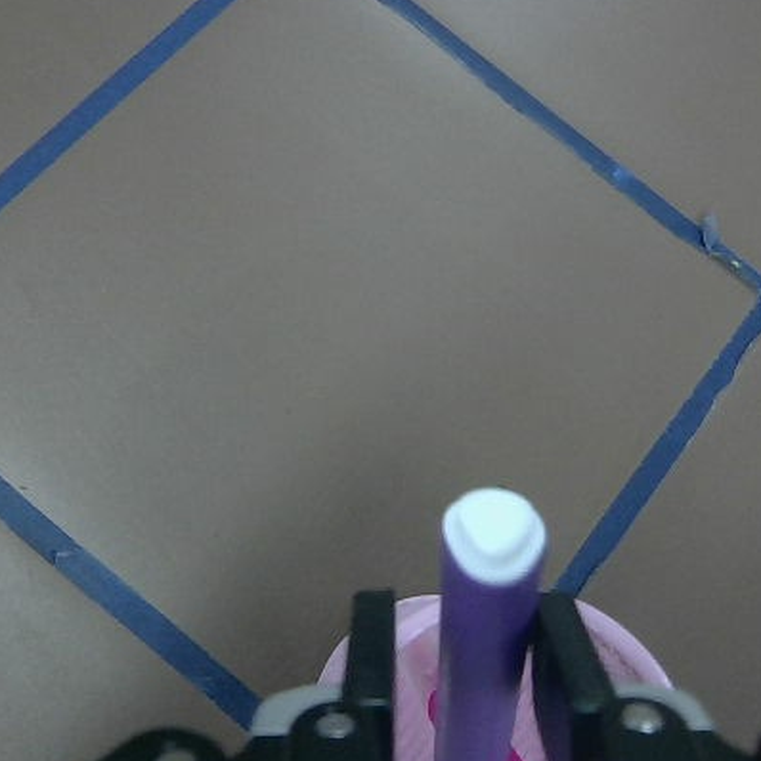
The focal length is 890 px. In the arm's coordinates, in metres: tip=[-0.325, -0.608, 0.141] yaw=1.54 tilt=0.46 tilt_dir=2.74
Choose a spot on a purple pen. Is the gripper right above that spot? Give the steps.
Purple pen: at (494, 538)
Where the gripper would land: (464, 644)
Gap right in the image ≈ 0.001 m
Gap up in the image ≈ 0.017 m
Image right, in the arm's axes = (cos(yaw), sin(yaw)) = (cos(1.54), sin(1.54)) = (0.031, 1.000)
Image up, in the arm's axes = (-sin(yaw), cos(yaw)) = (-1.000, 0.031)
Move = gap right * image right + gap up * image up = 0.001 * (0.031, 1.000) + 0.017 * (-1.000, 0.031) = (-0.017, 0.002) m
New position = tip + move = (-0.325, -0.608) + (-0.017, 0.002) = (-0.342, -0.606) m
Distance to move = sqrt((-0.017)^2 + 0.002^2) = 0.017 m
Lined up (within 0.02 m)? 0.017 < 0.02, so yes
